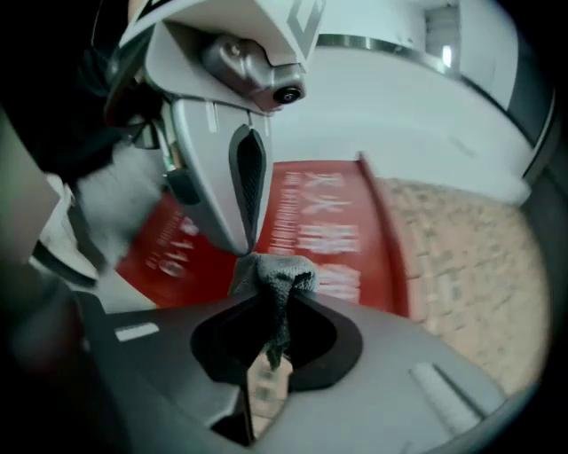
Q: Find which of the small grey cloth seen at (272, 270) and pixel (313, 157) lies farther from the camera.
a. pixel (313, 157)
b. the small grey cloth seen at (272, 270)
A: a
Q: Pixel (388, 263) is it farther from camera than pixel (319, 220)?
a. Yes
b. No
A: b
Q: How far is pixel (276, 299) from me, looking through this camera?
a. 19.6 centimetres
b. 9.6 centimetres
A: b
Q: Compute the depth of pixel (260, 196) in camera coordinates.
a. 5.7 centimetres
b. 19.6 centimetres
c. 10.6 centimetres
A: c
